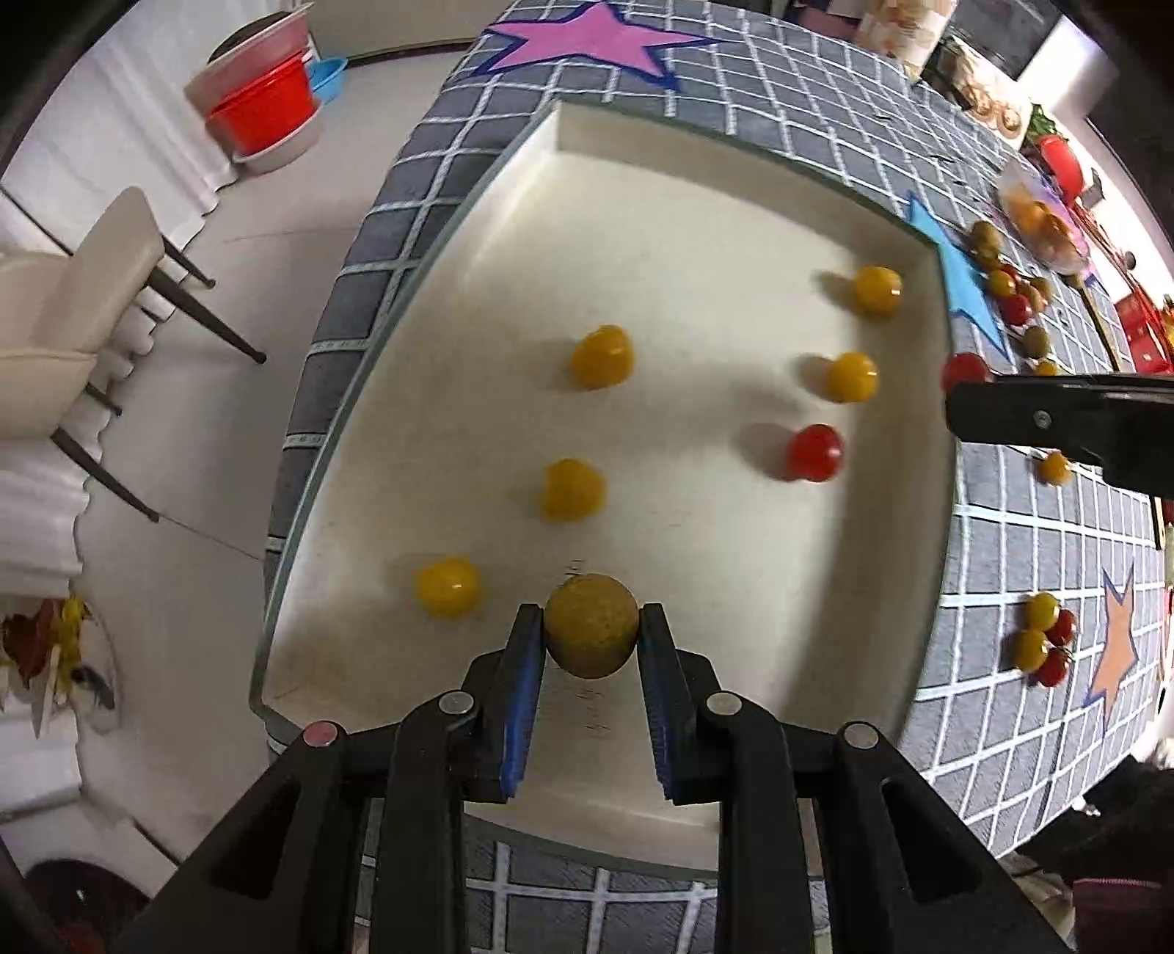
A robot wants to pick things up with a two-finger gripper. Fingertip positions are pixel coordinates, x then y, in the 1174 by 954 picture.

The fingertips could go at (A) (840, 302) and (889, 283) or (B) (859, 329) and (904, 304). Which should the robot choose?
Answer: A

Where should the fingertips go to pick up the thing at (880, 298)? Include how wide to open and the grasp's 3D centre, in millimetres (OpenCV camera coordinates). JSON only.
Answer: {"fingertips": [[865, 259], [872, 345]], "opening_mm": 58, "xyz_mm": [136, -98, 175]}

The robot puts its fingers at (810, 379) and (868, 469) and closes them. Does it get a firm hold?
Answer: No

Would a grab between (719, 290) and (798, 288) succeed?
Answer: No

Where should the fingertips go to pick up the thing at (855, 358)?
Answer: [[814, 343], [875, 425]]

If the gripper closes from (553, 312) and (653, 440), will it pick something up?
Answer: Yes

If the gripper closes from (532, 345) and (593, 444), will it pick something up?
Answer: No

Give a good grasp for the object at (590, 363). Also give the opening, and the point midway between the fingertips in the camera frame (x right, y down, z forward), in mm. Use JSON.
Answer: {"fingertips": [[542, 362], [657, 379]], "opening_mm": 43, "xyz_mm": [3, -47, 160]}

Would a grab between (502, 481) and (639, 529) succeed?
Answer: Yes

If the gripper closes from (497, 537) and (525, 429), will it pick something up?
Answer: No

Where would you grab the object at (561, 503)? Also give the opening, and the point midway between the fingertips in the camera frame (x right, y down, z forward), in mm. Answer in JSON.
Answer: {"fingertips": [[515, 495], [635, 496]], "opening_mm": 41, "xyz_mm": [-5, -1, 152]}

